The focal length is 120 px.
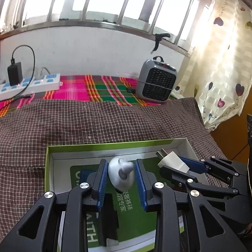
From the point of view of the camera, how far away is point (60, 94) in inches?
11.06

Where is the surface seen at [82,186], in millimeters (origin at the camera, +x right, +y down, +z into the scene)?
(-30, 42, 72)

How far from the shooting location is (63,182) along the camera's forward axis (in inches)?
5.08

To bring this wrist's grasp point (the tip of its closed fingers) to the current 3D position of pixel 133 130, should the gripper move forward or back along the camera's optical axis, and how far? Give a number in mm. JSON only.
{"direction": "forward", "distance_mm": 105}

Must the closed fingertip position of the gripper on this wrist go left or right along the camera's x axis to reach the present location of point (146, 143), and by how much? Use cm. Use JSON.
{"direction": "right", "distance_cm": 3.9}

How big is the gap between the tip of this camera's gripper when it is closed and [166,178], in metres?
0.07

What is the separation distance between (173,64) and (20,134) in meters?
0.63

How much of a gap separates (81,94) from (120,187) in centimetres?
27.0

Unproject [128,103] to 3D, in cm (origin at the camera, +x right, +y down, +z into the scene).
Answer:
(0.8, -6.2, 33.0)

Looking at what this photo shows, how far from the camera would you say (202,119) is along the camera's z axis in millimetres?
384

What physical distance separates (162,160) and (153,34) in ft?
1.66

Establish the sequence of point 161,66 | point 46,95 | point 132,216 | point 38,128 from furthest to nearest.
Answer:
point 161,66, point 46,95, point 38,128, point 132,216

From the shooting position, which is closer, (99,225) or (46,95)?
(99,225)

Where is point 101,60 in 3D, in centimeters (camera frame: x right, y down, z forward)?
(-9.3, -26.5, 42.1)

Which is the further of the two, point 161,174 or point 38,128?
point 38,128

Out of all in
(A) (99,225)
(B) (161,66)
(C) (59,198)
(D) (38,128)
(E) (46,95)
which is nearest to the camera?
(C) (59,198)

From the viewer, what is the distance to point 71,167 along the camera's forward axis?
0.15 m

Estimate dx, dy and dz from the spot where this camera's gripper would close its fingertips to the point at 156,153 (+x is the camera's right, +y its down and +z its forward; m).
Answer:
(0.062, 0.008, 0.082)

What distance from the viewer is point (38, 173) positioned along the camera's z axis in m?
0.13

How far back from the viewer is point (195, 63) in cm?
47.2

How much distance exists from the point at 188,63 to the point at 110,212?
2.062 feet

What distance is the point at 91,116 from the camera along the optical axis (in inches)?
8.84

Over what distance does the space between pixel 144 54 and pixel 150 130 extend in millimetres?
373

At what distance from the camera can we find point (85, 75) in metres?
0.41

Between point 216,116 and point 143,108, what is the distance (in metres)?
0.44

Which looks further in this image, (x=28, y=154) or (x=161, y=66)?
(x=161, y=66)

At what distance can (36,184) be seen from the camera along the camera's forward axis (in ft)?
0.38
